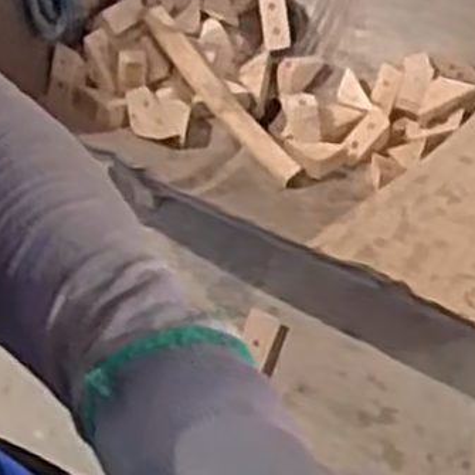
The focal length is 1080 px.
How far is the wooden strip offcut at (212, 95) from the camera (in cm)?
147.0
